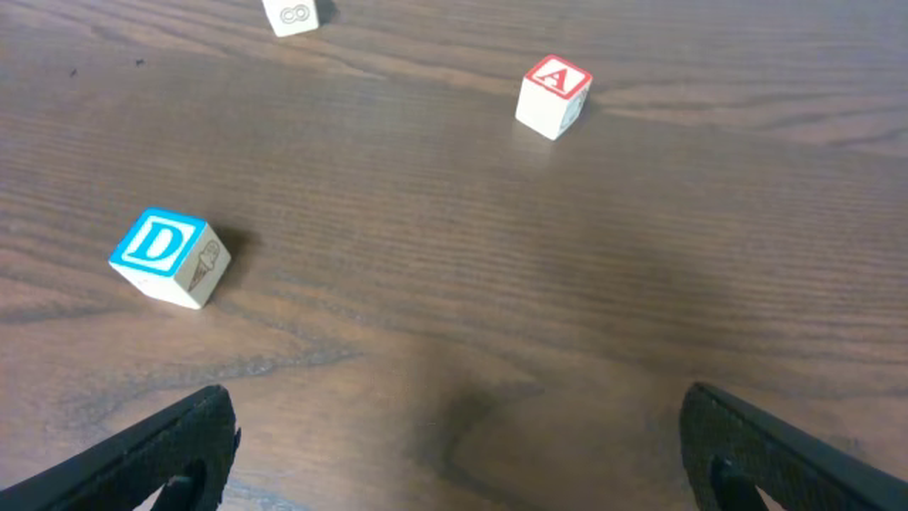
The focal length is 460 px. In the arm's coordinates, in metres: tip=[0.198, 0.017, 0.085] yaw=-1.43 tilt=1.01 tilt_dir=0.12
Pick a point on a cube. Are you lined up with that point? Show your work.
Cube: pixel (172, 257)
Going straight down, the gripper lands at: (441, 483)
Offset right in the image ≈ -0.113 m
Offset up in the image ≈ 0.079 m
Image right, in the arm's axes = (cos(yaw), sin(yaw)) = (cos(-1.43), sin(-1.43)) = (0.140, -0.990)
Image up, in the arm's axes = (-sin(yaw), cos(yaw)) = (0.990, 0.140)
Move = offset right · image right + offset up · image up = -0.113 · (0.140, -0.990) + 0.079 · (0.990, 0.140) = (0.062, 0.123) m
New position = tip + move = (0.198, 0.017) + (0.062, 0.123) = (0.260, 0.140) m
Length of the move = √(0.062² + 0.123²) = 0.138 m
Lined up (within 0.02 m)? 0.138 ≥ 0.02, so no
